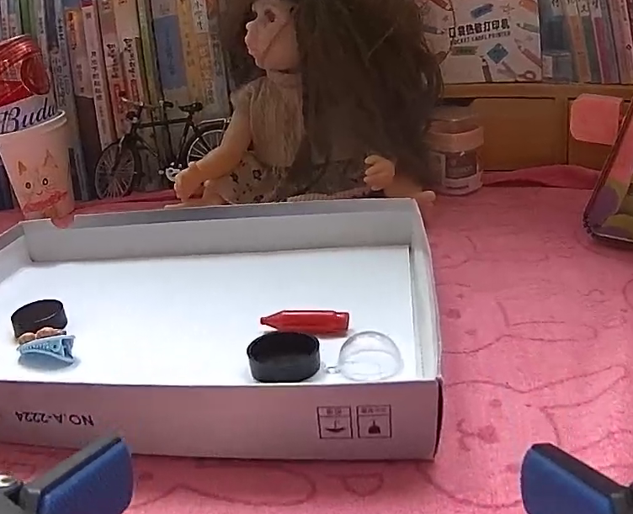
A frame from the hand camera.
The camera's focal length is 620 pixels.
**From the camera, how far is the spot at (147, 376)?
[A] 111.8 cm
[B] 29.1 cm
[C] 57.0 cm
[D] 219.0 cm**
[B] 29.1 cm

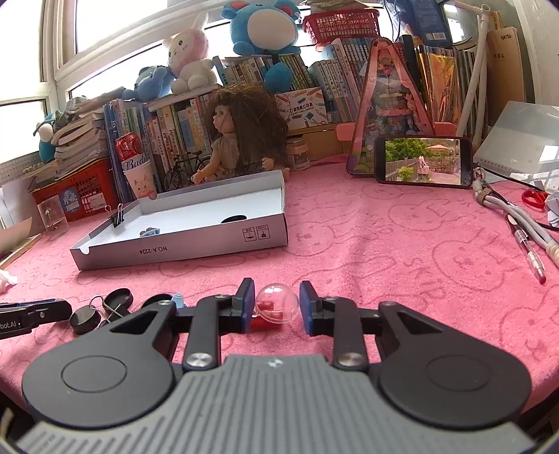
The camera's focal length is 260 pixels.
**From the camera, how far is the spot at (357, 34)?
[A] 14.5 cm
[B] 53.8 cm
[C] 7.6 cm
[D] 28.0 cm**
[B] 53.8 cm

